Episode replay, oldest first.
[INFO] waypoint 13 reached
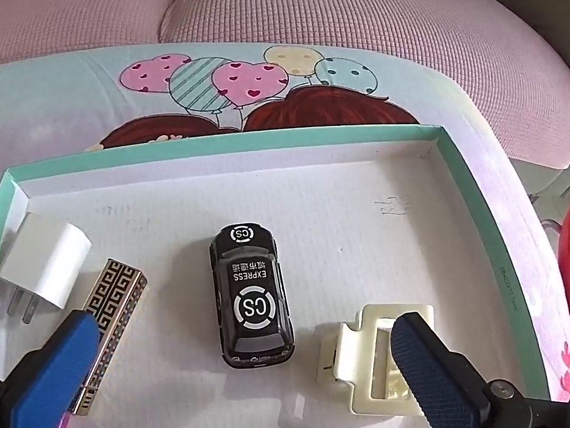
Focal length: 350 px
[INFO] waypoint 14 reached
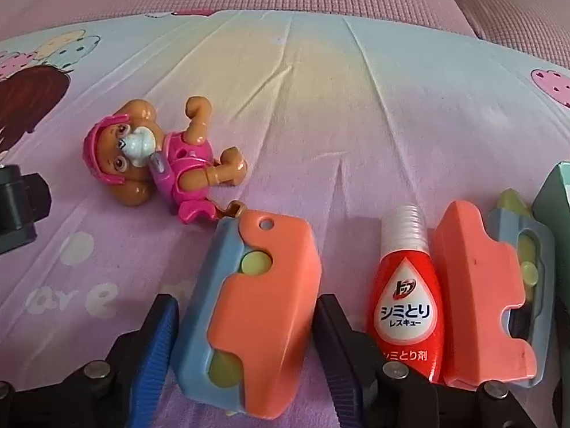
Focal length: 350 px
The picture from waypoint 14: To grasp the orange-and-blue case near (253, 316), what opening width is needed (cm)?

Approximately 3.8 centimeters.

